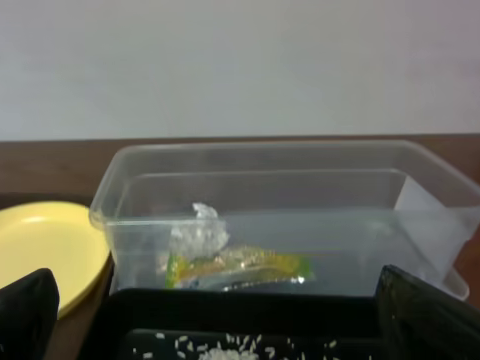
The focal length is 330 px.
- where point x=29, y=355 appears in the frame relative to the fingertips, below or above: below
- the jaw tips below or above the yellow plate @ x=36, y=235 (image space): below
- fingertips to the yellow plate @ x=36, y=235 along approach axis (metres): 0.236
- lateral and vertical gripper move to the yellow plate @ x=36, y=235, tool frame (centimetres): left: 20.1 and down: 14.2
